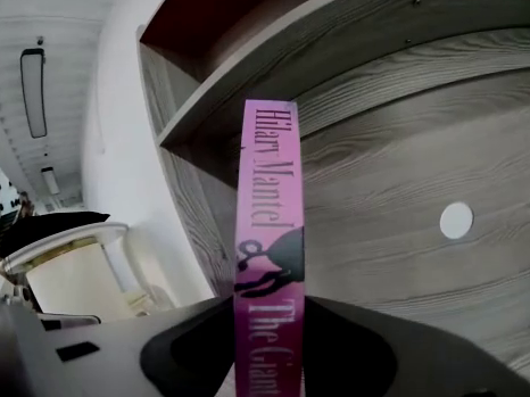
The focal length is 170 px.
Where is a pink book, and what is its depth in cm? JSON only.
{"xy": [267, 264], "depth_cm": 7.8}
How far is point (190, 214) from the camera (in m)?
0.215
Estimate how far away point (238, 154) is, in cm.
27.9
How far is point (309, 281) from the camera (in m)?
0.295
